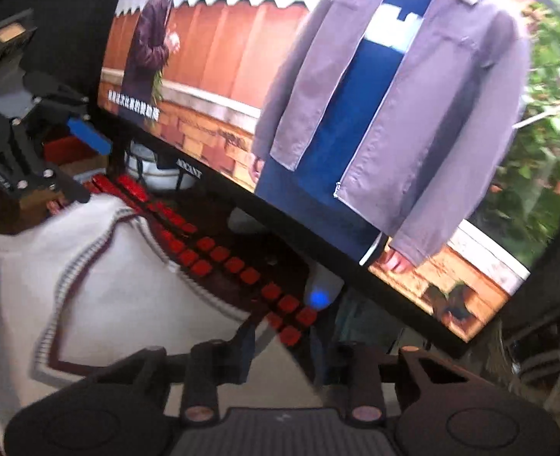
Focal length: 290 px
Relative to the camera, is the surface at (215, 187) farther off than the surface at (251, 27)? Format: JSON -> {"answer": true}
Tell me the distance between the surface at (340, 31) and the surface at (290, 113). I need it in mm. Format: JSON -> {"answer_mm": 71}
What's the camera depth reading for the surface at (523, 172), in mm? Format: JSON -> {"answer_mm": 118}
